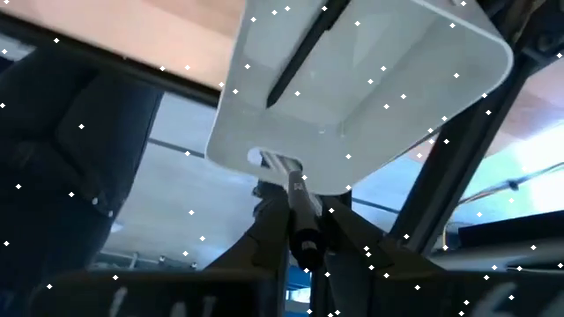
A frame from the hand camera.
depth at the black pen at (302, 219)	9 cm.
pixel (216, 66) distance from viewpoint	27 cm.
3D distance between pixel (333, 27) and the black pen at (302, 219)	18 cm.
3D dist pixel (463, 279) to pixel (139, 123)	79 cm.
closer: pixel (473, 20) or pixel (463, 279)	Pixel (463, 279).
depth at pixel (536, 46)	14 cm.
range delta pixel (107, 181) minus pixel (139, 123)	-10 cm.
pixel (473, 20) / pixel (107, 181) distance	70 cm.
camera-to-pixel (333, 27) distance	22 cm.
